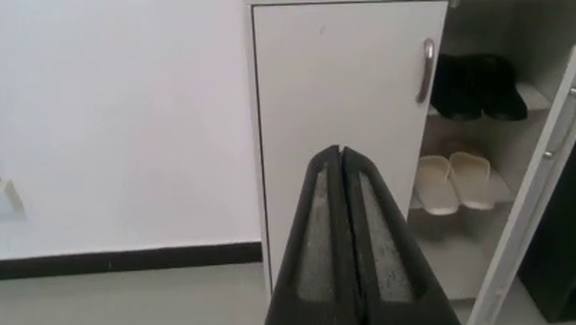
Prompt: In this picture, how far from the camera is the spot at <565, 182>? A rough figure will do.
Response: 36 inches

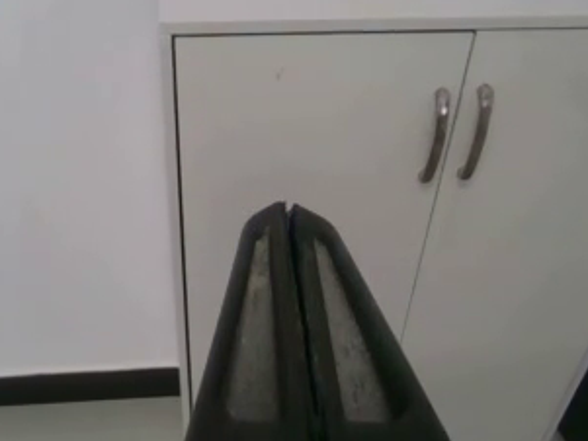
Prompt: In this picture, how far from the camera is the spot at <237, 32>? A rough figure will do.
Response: 19 inches

